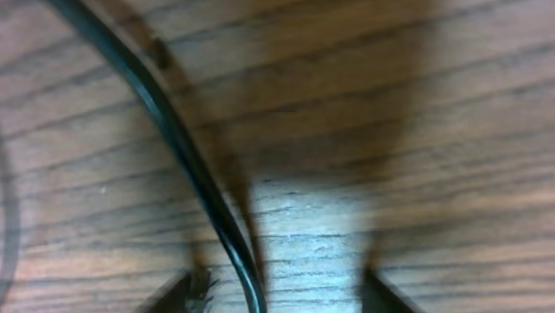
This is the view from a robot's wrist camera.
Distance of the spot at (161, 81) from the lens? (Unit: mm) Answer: 70 millimeters, roughly.
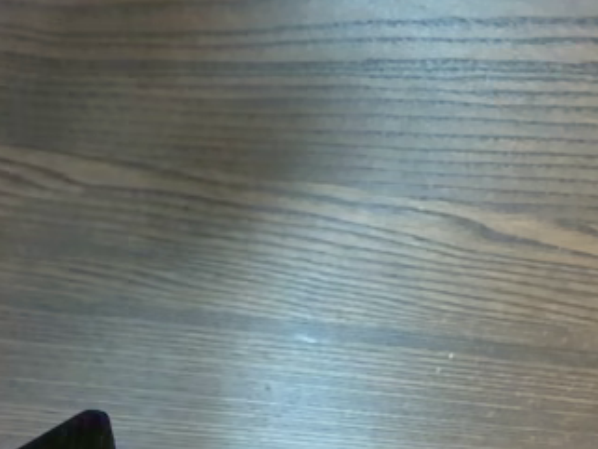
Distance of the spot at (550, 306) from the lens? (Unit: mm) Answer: 314 millimeters, roughly.
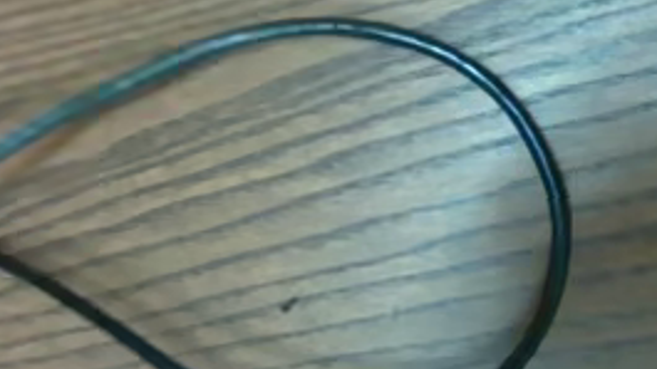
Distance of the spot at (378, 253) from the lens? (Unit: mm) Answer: 222 millimeters, roughly.
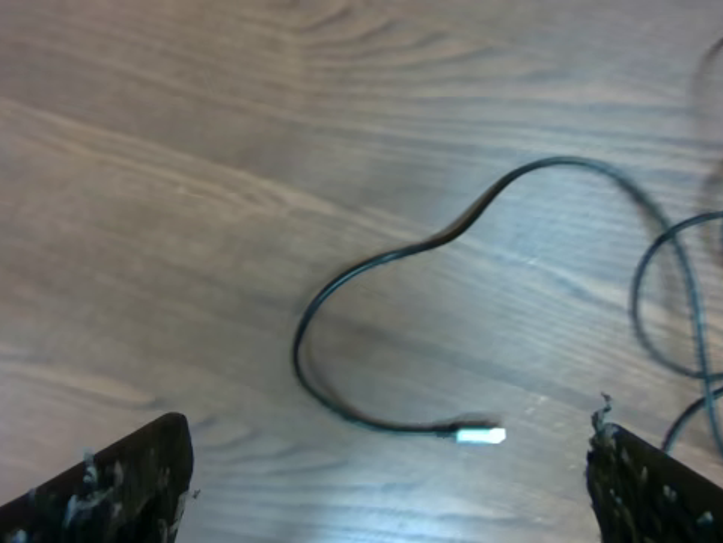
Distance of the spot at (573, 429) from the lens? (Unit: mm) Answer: 306 millimeters, roughly.
